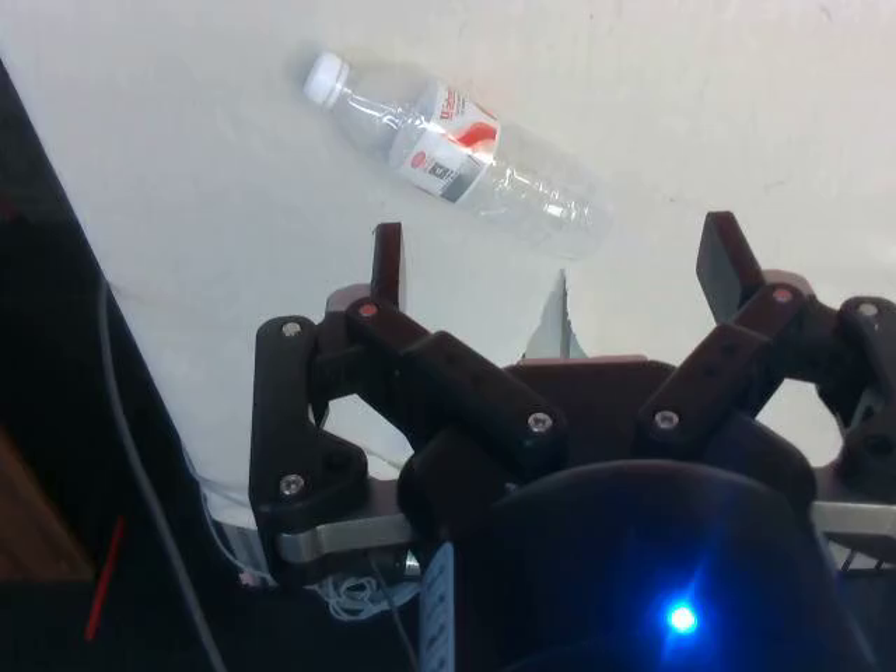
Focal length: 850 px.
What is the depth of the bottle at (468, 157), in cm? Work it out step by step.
Actual span ~ 22.6 cm
Edges: (313, 64), (600, 236)
Span in pixels = sqrt((600 - 313)**2 + (236 - 64)**2) = 335 px
Depth = focal length * actual span / span in pixels = 850 * 22.6 / 335 = 57.3 cm
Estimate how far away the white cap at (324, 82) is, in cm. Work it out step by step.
Actual span ~ 3.6 cm
Edges: (315, 102), (338, 56)
Span in pixels = sqrt((338 - 315)**2 + (102 - 56)**2) = 51 px
Depth = focal length * actual span / span in pixels = 850 * 3.6 / 51 = 60.0 cm
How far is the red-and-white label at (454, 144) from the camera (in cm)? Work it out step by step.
Actual span ~ 6.4 cm
Edges: (432, 192), (474, 102)
Span in pixels = sqrt((474 - 432)**2 + (192 - 102)**2) = 99 px
Depth = focal length * actual span / span in pixels = 850 * 6.4 / 99 = 54.9 cm
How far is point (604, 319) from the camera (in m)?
0.733
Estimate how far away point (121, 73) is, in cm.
57.1
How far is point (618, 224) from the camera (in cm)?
66.3
